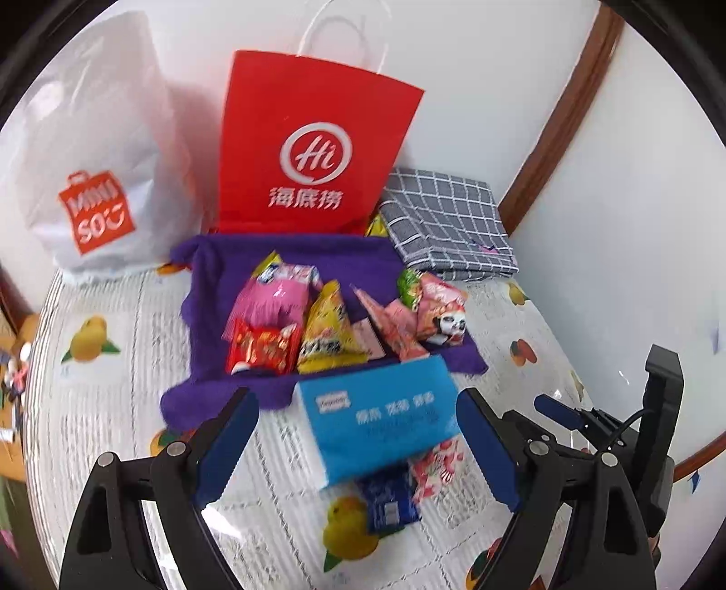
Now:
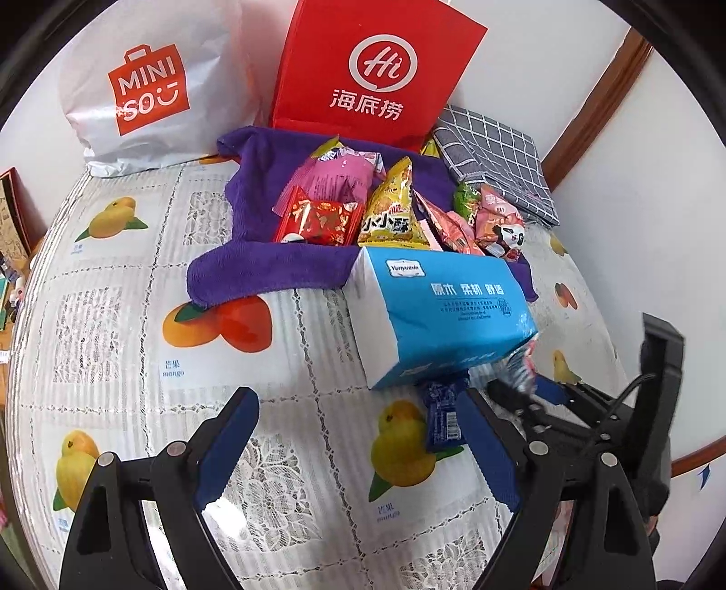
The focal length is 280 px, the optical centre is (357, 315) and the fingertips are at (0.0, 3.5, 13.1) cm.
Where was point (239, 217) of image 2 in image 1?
[193, 356]
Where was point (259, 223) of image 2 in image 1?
[213, 352]
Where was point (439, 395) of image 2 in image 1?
[377, 491]
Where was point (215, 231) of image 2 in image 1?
[177, 357]
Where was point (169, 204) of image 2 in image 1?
[135, 326]
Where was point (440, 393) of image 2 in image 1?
[378, 489]
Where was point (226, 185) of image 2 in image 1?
[182, 305]
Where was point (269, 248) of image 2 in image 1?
[219, 387]
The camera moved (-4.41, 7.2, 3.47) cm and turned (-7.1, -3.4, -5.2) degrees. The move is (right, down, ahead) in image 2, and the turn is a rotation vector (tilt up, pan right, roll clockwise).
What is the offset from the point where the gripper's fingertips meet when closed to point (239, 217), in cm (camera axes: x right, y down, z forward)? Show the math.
Same point in image 1: (193, 356)
Lens distortion: too large to triangulate
Depth: about 19.5 cm
Right of the camera: about -9.2 cm
Down from the camera: about -7.6 cm
Offset = (right, down, depth) - fingertips = (-9.2, -7.6, 19.5) - (0.0, 3.5, 13.1) = (-9.2, -11.1, 6.4) cm
Between the fingers? no
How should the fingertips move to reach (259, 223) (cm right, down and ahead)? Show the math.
Same point in image 1: (213, 352)
Lens distortion: too large to triangulate
Depth: about 21.2 cm
Right of the camera: about -8.0 cm
Down from the camera: about -7.5 cm
Offset = (right, down, depth) - fingertips = (-8.0, -7.5, 21.2) - (0.0, 3.5, 13.1) = (-8.0, -11.0, 8.1) cm
Between the fingers? no
